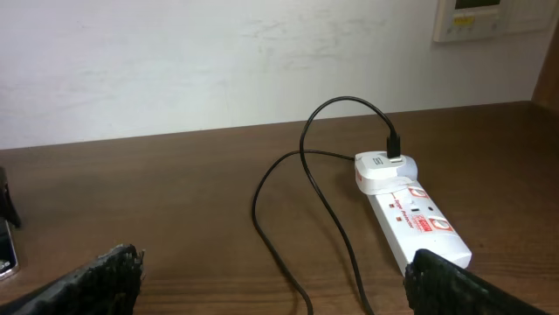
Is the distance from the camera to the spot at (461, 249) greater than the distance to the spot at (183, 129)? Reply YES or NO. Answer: NO
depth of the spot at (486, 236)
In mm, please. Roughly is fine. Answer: 305 mm
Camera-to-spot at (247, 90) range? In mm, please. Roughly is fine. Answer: 585 mm
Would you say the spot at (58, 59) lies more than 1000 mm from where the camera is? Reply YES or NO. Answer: NO
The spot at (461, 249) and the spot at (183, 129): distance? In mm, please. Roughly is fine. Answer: 541 mm
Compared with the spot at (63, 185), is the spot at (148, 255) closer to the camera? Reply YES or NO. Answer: YES
